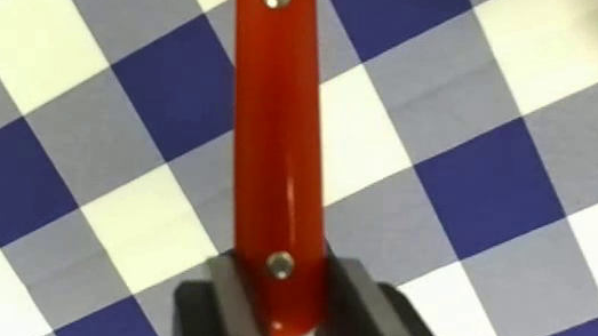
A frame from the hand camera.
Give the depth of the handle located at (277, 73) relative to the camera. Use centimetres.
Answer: 16.7 centimetres.
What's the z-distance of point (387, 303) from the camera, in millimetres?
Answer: 155 millimetres.
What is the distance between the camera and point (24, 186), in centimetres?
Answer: 33.1 centimetres.
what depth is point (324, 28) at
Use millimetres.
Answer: 314 millimetres.
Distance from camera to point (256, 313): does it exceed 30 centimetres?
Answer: Nope.
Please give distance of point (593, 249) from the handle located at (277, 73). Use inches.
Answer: 8.4 inches.
